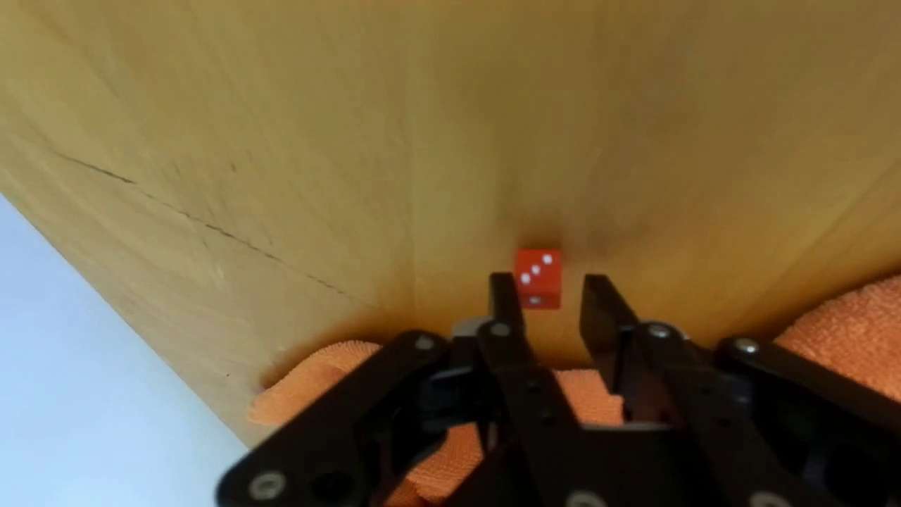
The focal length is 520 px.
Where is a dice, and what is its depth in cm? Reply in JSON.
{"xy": [538, 271], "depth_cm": 16.8}
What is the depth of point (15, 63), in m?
0.135
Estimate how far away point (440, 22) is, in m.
0.116
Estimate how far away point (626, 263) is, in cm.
18.2
